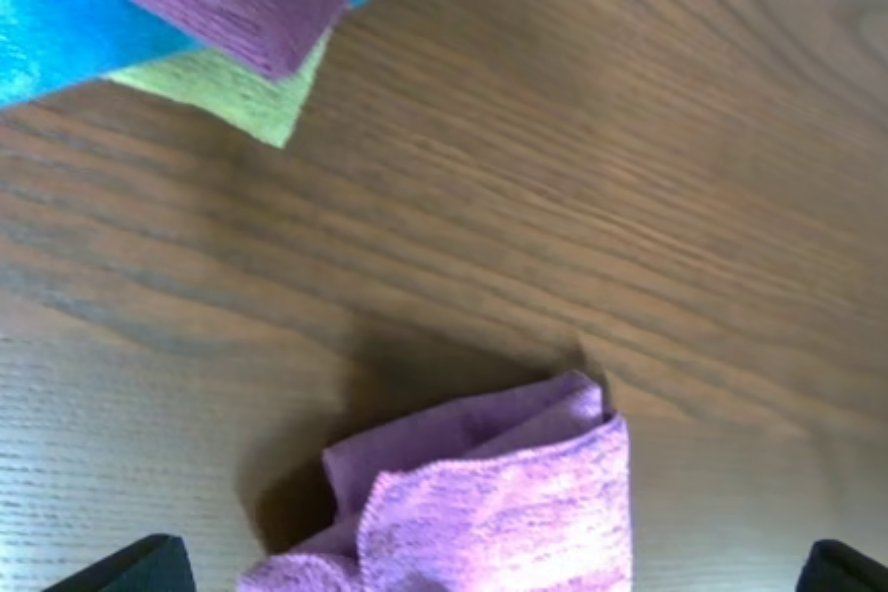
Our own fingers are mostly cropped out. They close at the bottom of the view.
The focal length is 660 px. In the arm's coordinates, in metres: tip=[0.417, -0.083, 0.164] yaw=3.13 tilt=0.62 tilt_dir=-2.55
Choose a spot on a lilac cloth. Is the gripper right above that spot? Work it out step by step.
Lilac cloth: at (467, 568)
Spot straight below the gripper: (248, 378)
Gap right in the picture ≈ 0.067 m
Gap up in the picture ≈ -0.070 m
Picture right, in the arm's axes = (cos(yaw), sin(yaw)) = (cos(3.13), sin(3.13)) = (-1.000, 0.012)
Picture up, in the arm's axes = (-sin(yaw), cos(yaw)) = (-0.012, -1.000)
Move = gap right * picture right + gap up * picture up = 0.067 * (-1.000, 0.012) + (-0.070) * (-0.012, -1.000) = (-0.066, 0.071) m
Goal = tip + move = (0.417, -0.083) + (-0.066, 0.071) = (0.351, -0.012) m
Length of the move = sqrt((-0.066)^2 + 0.071^2) = 0.097 m
Lined up (within 0.02 m)? 0.097 >= 0.02, so no
